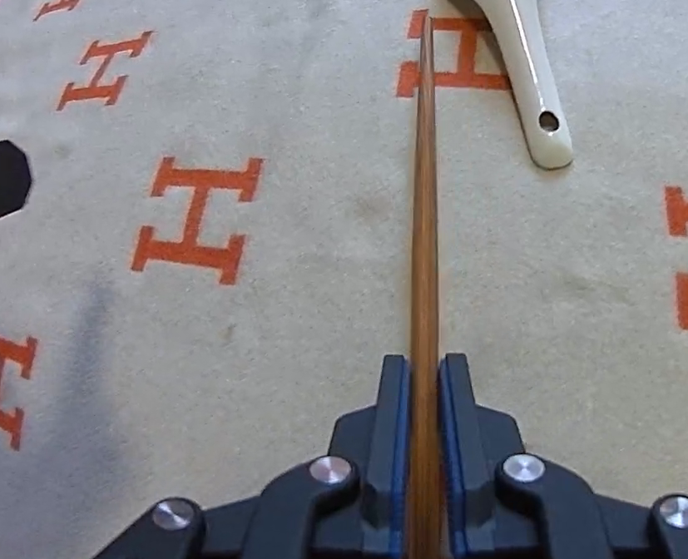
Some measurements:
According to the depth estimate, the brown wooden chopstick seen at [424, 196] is 14.3cm from the camera.
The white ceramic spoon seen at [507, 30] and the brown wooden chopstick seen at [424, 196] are 6.5cm apart.
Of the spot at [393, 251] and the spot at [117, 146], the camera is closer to the spot at [393, 251].
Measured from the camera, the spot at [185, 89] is 19.0cm away.
